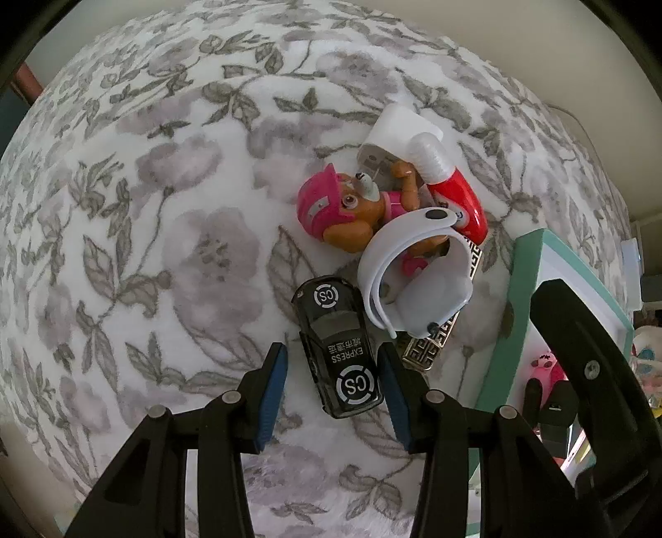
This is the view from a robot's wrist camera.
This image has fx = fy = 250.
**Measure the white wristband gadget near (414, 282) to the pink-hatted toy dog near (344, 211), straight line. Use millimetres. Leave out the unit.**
52

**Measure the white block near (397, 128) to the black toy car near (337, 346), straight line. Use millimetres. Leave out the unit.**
122

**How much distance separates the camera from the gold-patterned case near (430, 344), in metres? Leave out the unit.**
0.125

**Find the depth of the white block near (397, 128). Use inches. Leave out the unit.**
4.8

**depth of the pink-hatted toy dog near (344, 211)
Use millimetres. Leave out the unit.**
110

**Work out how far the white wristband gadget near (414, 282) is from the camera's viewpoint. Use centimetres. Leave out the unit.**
12.7

